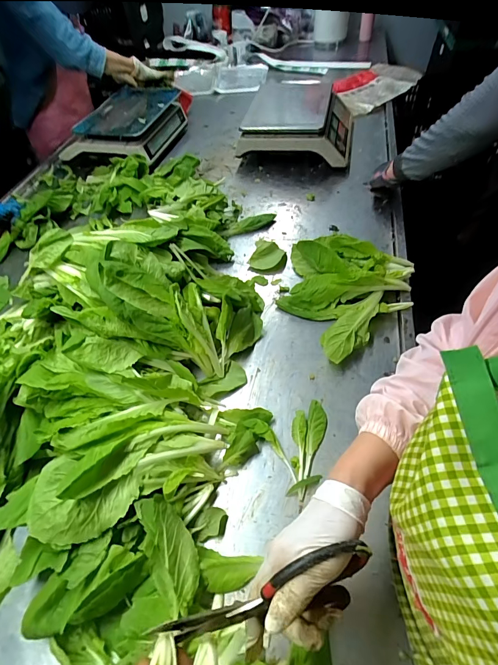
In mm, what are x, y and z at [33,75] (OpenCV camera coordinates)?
(-689, -820, 1113)

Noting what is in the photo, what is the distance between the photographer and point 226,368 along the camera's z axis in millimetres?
607

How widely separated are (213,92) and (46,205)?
36.45 inches

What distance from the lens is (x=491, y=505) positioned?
0.194m

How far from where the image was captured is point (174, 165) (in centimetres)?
94.1

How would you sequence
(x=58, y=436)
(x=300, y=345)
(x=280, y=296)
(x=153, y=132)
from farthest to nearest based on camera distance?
(x=153, y=132)
(x=280, y=296)
(x=300, y=345)
(x=58, y=436)

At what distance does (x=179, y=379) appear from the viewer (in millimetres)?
560

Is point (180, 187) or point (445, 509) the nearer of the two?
point (445, 509)

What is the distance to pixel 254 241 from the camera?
808 mm

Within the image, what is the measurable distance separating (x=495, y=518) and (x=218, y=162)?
109.7 cm

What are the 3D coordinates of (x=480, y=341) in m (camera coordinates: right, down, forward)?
(0.166, 0.006, 0.250)

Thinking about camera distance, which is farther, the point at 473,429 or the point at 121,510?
the point at 121,510

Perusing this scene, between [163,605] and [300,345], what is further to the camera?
[300,345]

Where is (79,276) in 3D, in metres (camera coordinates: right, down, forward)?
(-0.276, -0.091, 0.565)

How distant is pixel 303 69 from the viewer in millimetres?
1289

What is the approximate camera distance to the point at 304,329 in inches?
25.59

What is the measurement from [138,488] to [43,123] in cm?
143.0

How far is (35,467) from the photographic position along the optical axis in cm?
52.0

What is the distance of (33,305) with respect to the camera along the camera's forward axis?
1.873 ft

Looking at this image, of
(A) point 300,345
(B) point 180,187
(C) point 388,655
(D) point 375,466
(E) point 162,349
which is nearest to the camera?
(D) point 375,466

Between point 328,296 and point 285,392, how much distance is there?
0.202 metres

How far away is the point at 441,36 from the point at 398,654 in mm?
1777

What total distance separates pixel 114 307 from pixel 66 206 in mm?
571
